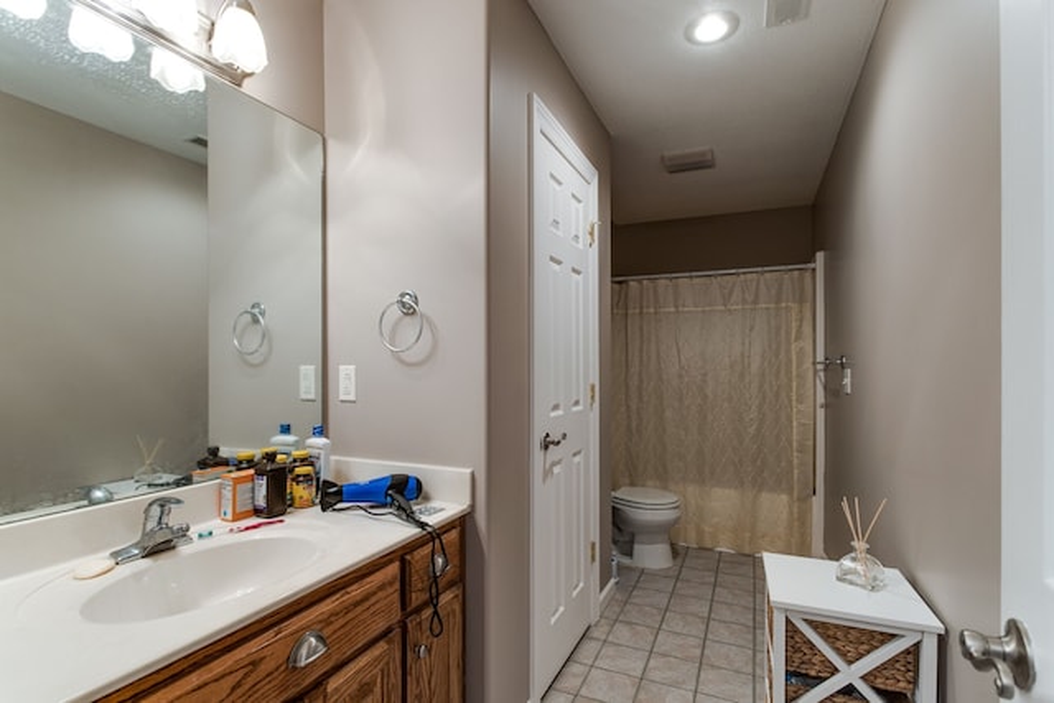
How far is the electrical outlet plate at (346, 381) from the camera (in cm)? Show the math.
Edges: (347, 364), (347, 402)
True size: about 12.2 cm
Size in pixels = 402 - 364 = 38 px
Focal length: about 510 px
Depth = focal length * true size / size in pixels = 510 * 12.2 / 38 = 163.7 cm
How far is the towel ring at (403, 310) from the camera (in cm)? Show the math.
Edges: (401, 291), (401, 354)
True size: about 18.9 cm
Size in pixels = 354 - 291 = 63 px
Depth = focal length * true size / size in pixels = 510 * 18.9 / 63 = 153.0 cm
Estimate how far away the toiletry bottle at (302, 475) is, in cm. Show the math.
Edges: (302, 449), (302, 508)
True size: about 17.0 cm
Size in pixels = 508 - 449 = 59 px
Depth = focal length * true size / size in pixels = 510 * 17.0 / 59 = 146.9 cm
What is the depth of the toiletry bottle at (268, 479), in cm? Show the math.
Edges: (271, 448), (270, 518)
True size: about 18.6 cm
Size in pixels = sqrt((271 - 270)^2 + (518 - 448)^2) = 70 px
Depth = focal length * true size / size in pixels = 510 * 18.6 / 70 = 135.5 cm
